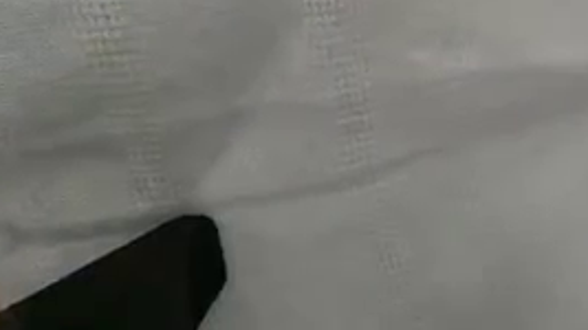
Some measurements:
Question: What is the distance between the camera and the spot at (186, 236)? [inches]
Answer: ~4 in.

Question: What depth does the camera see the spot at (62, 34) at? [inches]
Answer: ~4 in.

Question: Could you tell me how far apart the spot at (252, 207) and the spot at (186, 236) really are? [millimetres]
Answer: ~16 mm.

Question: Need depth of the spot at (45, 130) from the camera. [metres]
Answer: ~0.10 m.

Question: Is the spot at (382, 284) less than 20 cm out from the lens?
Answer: Yep.

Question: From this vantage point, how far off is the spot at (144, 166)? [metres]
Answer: ~0.11 m.

